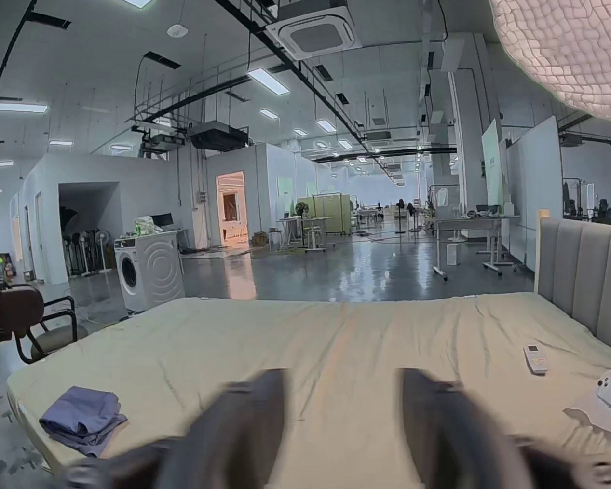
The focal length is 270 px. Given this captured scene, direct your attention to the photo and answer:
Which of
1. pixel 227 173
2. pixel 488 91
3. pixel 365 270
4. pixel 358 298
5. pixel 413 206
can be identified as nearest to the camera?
pixel 358 298

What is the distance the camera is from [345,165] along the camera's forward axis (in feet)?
24.990

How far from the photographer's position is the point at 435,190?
21.261ft

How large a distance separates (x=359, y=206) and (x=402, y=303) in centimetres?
660.9

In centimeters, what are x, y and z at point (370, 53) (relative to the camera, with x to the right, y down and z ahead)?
(148.8, -497.7, 586.2)

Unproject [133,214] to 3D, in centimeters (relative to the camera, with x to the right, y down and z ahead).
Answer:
(-473.3, -84.0, 664.3)

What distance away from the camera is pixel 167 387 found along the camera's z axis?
646 millimetres

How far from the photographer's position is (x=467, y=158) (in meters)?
5.134

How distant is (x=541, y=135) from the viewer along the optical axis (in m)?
2.063

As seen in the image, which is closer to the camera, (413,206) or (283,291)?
(283,291)

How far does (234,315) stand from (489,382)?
1045 mm

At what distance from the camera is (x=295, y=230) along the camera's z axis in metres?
7.258

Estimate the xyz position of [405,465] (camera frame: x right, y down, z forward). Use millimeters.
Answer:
(158, 379, 343)

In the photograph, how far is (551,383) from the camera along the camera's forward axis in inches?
16.06

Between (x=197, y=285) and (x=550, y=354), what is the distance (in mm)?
4272

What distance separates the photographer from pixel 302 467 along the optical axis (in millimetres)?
377

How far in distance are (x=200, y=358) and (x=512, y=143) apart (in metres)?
4.495

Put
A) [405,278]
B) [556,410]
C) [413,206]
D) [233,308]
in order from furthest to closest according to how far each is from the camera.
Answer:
[413,206]
[405,278]
[233,308]
[556,410]

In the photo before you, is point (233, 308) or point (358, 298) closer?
point (233, 308)

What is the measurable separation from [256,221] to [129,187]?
376.5 centimetres

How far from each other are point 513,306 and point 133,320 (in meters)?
1.758

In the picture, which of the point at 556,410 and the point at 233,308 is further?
the point at 233,308

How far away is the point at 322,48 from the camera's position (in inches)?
128.79
